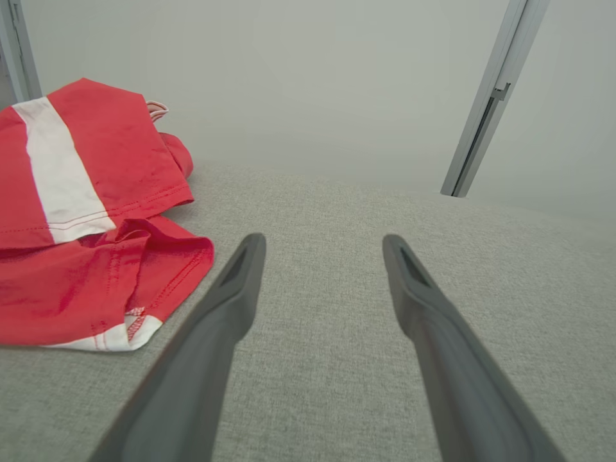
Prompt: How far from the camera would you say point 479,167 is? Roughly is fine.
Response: Approximately 69 cm

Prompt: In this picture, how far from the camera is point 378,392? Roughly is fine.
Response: Approximately 18 cm

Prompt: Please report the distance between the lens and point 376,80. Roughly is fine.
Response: Approximately 63 cm

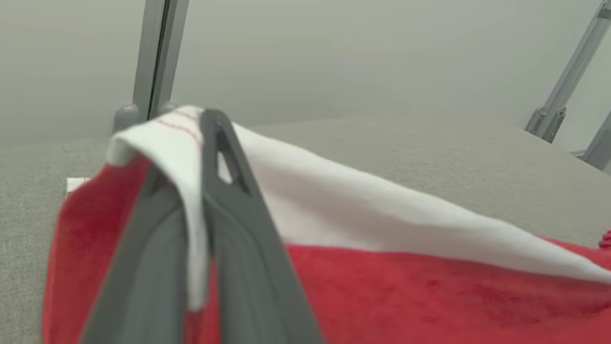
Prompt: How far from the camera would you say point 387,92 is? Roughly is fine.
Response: Approximately 97 cm

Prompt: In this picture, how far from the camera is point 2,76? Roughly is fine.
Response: Approximately 53 cm

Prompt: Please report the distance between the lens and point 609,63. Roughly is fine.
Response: Approximately 116 cm

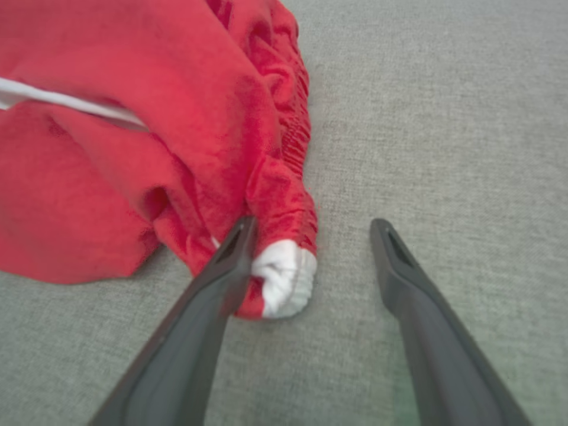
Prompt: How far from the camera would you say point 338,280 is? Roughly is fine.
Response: Approximately 10 cm

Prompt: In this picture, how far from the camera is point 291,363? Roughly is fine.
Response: Approximately 9 cm

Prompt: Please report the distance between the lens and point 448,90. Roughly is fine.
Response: Approximately 14 cm

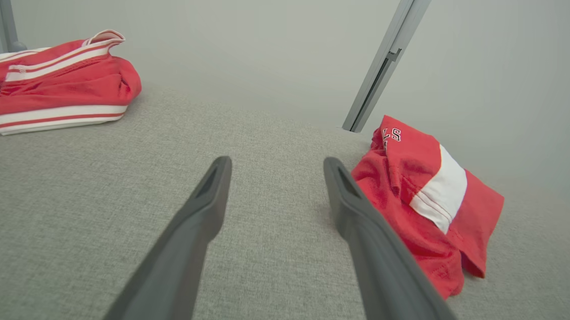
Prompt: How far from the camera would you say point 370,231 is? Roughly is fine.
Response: Approximately 7 cm

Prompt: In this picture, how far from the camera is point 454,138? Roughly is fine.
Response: Approximately 77 cm

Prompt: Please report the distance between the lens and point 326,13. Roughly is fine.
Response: Approximately 59 cm

